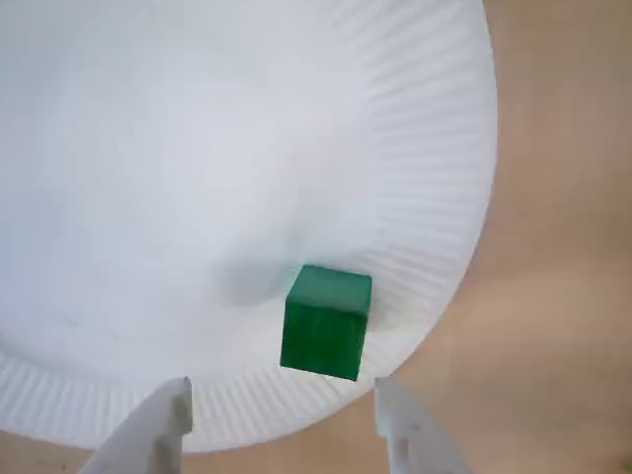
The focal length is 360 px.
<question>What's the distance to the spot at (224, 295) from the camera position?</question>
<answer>Approximately 12.2 cm.</answer>
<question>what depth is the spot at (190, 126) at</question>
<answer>About 10.1 cm from the camera.</answer>
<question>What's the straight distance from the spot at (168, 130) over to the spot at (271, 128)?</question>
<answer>Close to 2.9 cm.</answer>
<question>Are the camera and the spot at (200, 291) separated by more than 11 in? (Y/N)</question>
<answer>N</answer>
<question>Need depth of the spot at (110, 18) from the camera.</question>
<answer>About 8.9 cm from the camera.</answer>
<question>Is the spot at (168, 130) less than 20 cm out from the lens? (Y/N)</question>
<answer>Y</answer>
